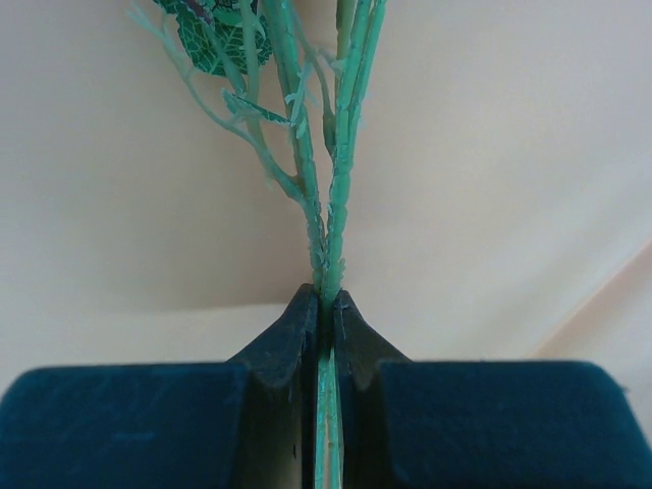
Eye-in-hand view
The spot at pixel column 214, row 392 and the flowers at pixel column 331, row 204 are 106 mm apart.
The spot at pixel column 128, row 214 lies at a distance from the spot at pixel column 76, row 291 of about 31 mm.
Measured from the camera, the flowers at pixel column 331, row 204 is 134 mm away.
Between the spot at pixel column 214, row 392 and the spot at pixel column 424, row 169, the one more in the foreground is the spot at pixel column 214, row 392.
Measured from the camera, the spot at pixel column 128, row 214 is 127 mm away.
